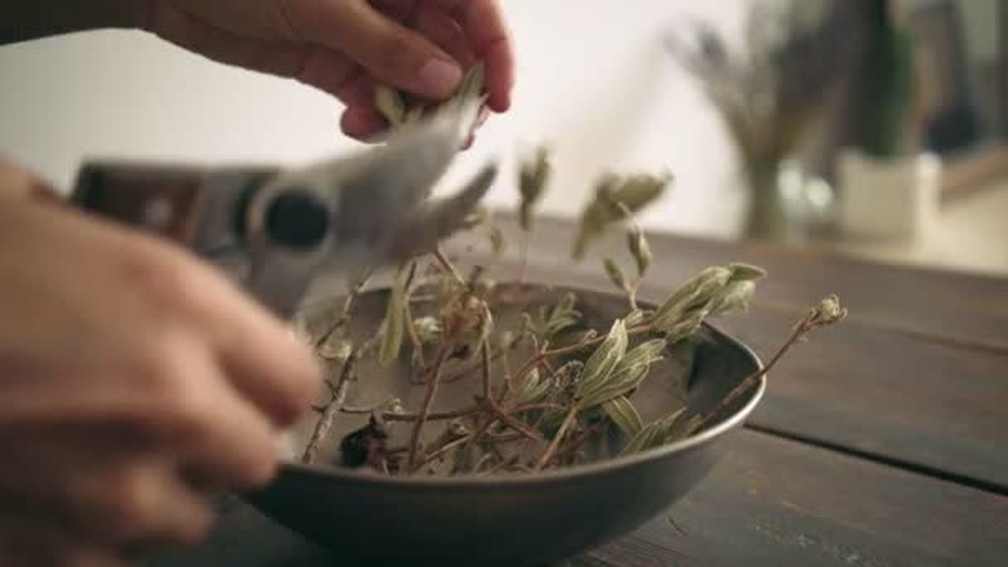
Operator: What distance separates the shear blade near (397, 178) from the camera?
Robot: 0.453 metres
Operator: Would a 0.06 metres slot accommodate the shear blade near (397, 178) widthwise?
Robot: yep
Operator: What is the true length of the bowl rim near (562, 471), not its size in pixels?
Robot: 0.178 metres
